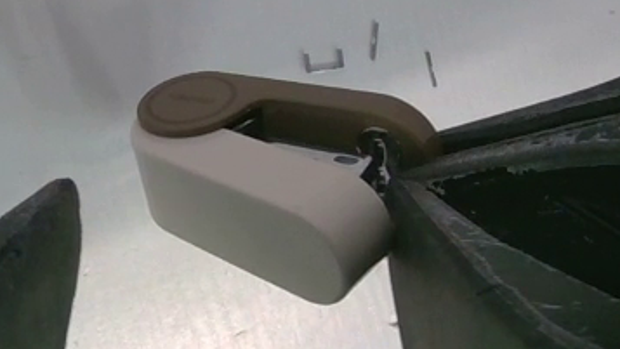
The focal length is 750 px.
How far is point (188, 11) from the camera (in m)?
0.210
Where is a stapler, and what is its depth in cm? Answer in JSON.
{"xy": [270, 157], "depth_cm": 14.8}
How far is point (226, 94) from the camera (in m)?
0.166
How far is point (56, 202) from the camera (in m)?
0.130
